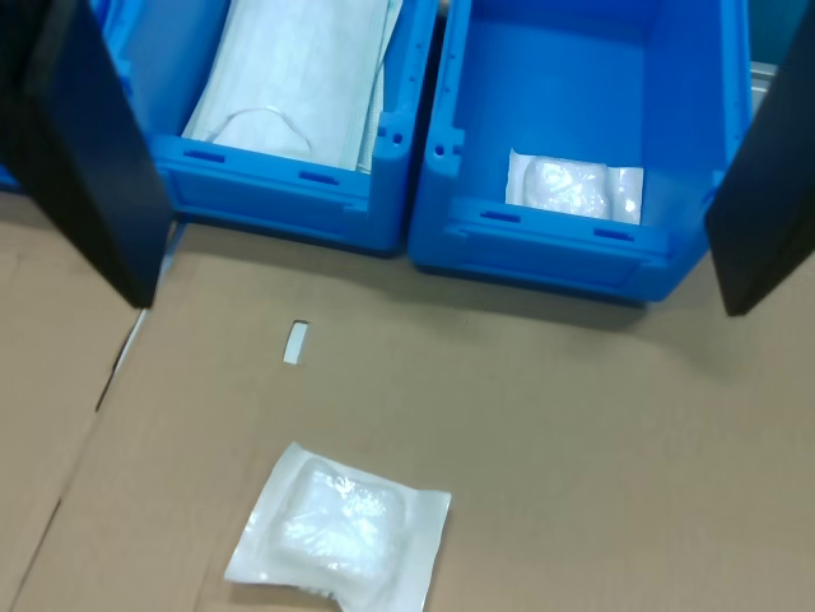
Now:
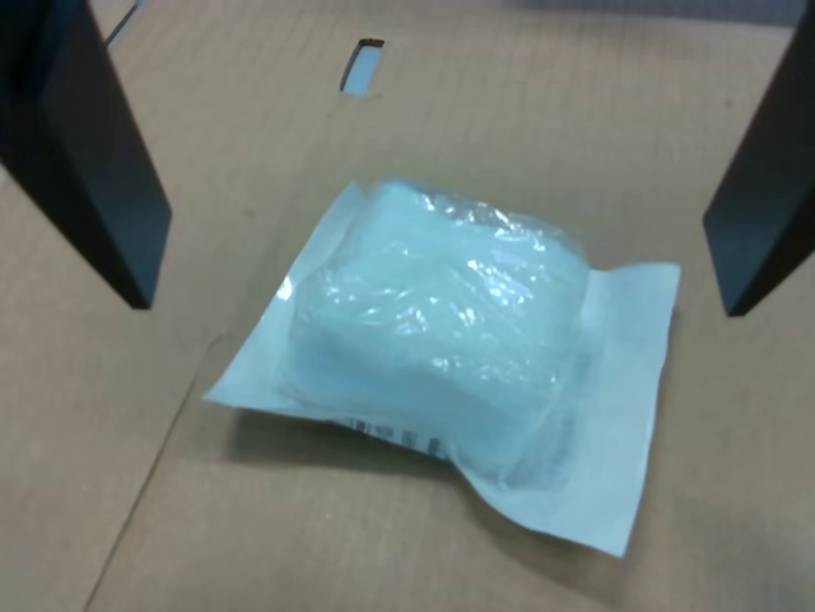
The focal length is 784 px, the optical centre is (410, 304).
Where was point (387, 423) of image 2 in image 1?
[309, 586]
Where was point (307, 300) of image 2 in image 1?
[275, 536]
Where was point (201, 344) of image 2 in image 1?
[213, 535]
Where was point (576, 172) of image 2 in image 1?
[410, 423]
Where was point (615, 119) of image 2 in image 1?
[434, 386]
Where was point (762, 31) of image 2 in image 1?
[519, 323]
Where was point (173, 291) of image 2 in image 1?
[196, 502]
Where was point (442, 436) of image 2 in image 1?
[334, 592]
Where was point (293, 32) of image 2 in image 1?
[253, 313]
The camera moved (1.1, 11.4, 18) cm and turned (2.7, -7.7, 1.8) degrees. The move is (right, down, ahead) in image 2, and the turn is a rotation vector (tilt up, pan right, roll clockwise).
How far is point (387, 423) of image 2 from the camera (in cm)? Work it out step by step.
Match in image 1: (309, 586)
Lens distortion: small
Corrected for the turn = (309, 586) rotated by (-2.7, 7.7, -1.8) degrees = (424, 628)
Parallax in y = 628 - 423 = 205 px
Pixels from centre = 628 - 304 = 324 px
Depth = (focal length * move down - pixels from centre * move ahead) / parallax = (784 * 11.4 - 324 * 18) / 205 = (8937.6 - 5832) / 205 = 3105.6 / 205 = 15.1 cm
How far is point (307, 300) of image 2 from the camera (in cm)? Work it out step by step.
Match in image 1: (275, 536)
Lens distortion: small
Corrected for the turn = (275, 536) rotated by (-2.7, 7.7, -1.8) degrees = (388, 576)
Parallax in y = 576 - 300 = 276 px
Pixels from centre = 576 - 304 = 272 px
Depth = (focal length * move down - pixels from centre * move ahead) / parallax = (784 * 11.4 - 272 * 18) / 276 = (8937.6 - 4896) / 276 = 4041.6 / 276 = 14.6 cm
